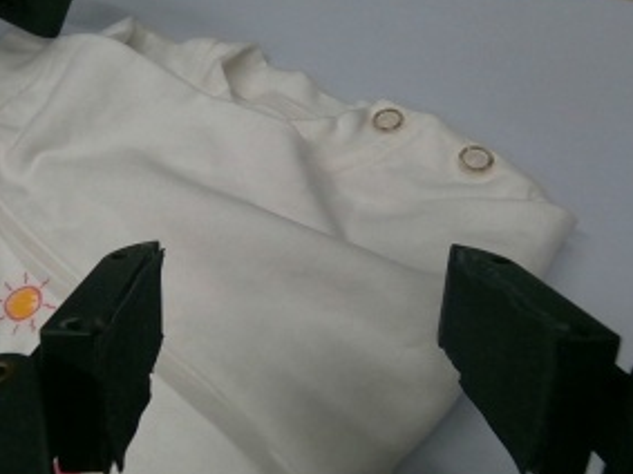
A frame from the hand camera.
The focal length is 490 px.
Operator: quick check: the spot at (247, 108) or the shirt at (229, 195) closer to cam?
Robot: the shirt at (229, 195)
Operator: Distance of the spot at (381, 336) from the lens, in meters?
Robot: approximately 0.149 m
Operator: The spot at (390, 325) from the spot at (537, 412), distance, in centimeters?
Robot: approximately 7.7 cm
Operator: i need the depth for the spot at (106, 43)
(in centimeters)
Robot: approximately 21.0 cm
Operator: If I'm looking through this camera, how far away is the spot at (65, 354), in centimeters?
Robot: approximately 6.1 cm
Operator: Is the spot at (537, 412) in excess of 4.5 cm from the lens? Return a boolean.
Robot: true
